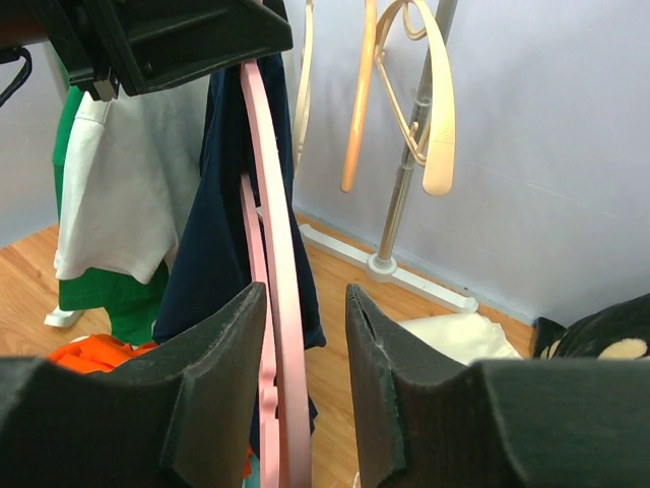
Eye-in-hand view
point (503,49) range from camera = 22.0 inches
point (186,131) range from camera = 16.1 inches
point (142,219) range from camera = 15.2 inches
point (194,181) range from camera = 17.4 inches
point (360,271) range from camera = 30.3 inches
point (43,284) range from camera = 26.1 inches
